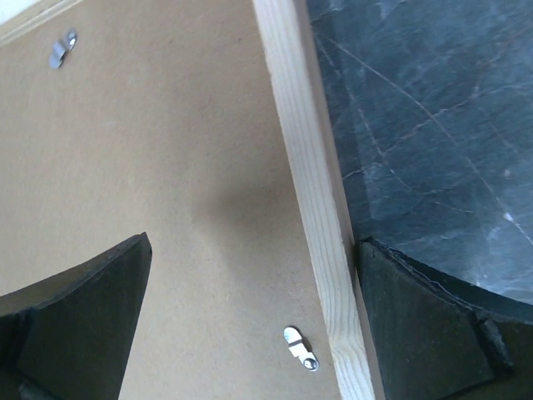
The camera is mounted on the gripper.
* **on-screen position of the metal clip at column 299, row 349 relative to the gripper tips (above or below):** below
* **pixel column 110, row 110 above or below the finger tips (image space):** above
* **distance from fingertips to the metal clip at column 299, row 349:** 6.2 cm
